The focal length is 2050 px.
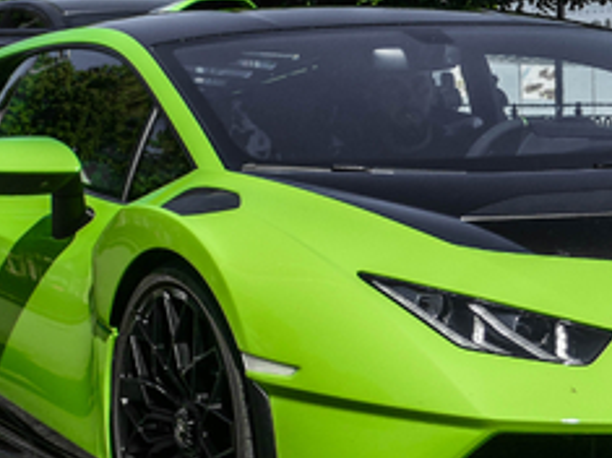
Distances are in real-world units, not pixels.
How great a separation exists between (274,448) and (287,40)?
4.55ft

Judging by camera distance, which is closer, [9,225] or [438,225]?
[438,225]

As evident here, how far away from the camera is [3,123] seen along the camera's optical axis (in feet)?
18.7

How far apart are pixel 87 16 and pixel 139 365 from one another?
24.1ft

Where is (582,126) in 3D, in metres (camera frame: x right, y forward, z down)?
(0.66, 4.87, -0.25)

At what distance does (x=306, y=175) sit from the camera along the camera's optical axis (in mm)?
4433

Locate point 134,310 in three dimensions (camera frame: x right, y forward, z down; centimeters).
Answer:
(-38, 454, 18)

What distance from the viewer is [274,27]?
5194 mm

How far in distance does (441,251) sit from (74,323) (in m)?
1.21

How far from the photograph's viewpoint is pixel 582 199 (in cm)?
422

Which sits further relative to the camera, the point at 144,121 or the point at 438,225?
the point at 144,121

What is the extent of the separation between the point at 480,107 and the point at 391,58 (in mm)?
250

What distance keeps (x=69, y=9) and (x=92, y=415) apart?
7.13m

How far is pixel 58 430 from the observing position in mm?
4957

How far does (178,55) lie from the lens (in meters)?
5.04

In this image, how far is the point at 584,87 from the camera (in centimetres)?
506

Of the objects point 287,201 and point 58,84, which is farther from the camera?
point 58,84

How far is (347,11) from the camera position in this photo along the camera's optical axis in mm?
5398

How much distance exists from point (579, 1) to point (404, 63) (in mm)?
35686

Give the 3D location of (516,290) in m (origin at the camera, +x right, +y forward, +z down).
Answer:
(0.40, 3.84, 0.12)

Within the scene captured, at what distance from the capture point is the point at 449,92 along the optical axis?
4.96 meters
